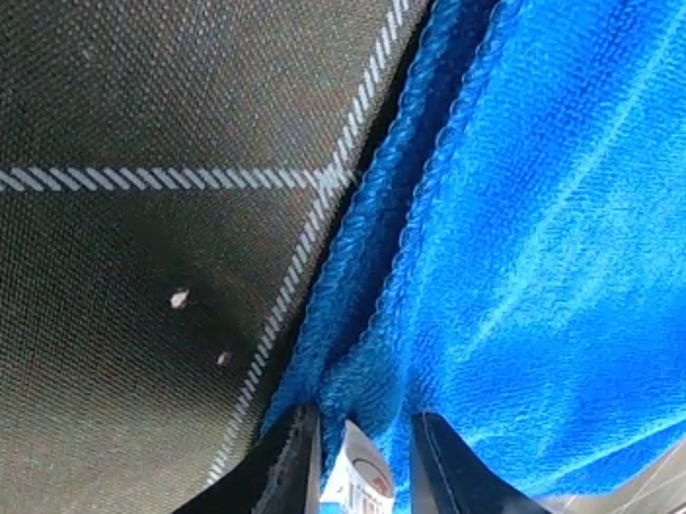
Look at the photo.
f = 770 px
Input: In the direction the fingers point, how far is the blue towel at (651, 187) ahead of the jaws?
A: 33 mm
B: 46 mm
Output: B: 46 mm
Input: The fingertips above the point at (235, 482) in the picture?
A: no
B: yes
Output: B: yes
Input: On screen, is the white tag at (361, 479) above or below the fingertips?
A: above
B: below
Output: B: below
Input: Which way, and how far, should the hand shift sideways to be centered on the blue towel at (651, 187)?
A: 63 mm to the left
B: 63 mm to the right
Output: B: 63 mm to the right
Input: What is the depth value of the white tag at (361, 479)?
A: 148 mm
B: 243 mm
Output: A: 148 mm
